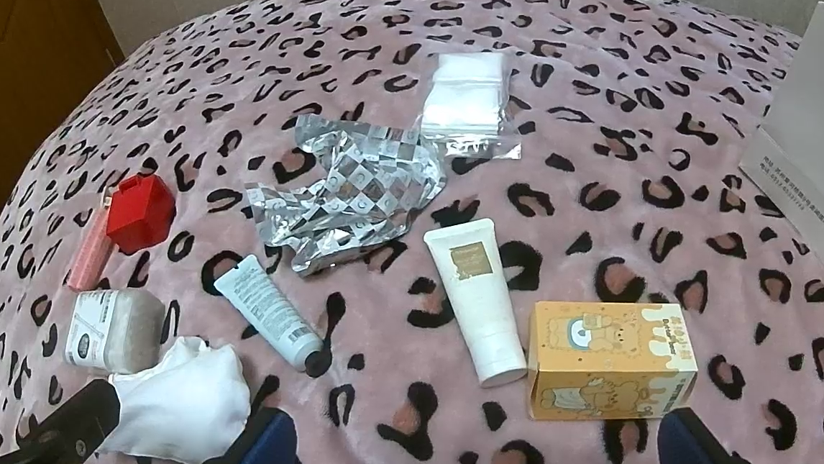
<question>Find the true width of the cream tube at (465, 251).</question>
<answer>About 3.2 cm.</answer>
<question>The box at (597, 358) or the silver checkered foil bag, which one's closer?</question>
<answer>The box.</answer>
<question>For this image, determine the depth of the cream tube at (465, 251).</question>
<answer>About 27.1 cm.</answer>
